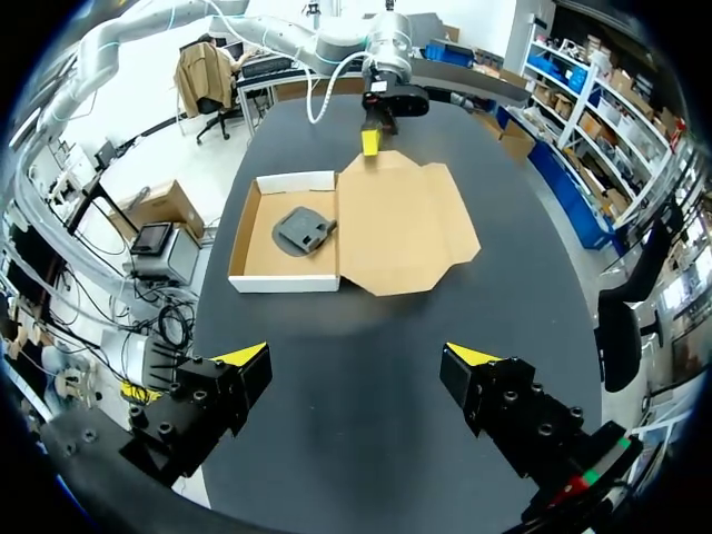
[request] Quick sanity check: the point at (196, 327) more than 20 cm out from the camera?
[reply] Yes
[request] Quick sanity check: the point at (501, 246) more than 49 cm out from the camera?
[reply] No
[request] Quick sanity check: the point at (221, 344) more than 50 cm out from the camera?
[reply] No
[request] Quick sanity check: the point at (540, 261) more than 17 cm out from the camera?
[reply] Yes
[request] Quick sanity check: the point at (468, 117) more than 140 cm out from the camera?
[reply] No
